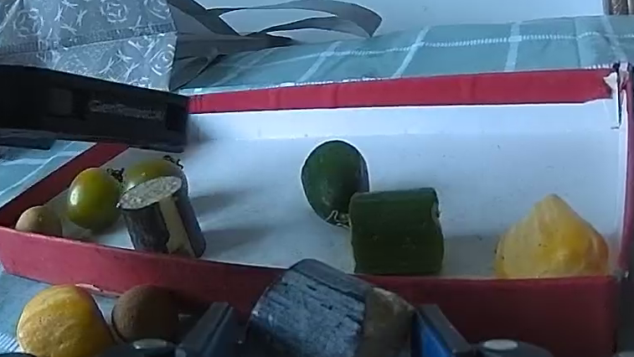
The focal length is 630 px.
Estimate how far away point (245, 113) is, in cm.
42.5
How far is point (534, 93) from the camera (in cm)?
33.5
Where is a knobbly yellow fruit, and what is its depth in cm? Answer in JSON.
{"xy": [65, 325], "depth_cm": 22.9}
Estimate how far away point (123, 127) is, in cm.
20.1
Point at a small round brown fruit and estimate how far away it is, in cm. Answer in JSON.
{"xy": [146, 313], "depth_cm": 22.9}
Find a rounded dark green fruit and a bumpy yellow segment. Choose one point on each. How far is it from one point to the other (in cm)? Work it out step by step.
Rounded dark green fruit: pixel (335, 178), depth ≈ 28.9 cm
Bumpy yellow segment: pixel (551, 250), depth ≈ 19.7 cm
Gap across the image ≈ 7.3 cm
Depth gap = 28.9 - 19.7 = 9.2 cm
Distance = sqrt(gap across the image^2 + depth gap^2) = sqrt(7.3^2 + 9.2^2) = 11.7 cm
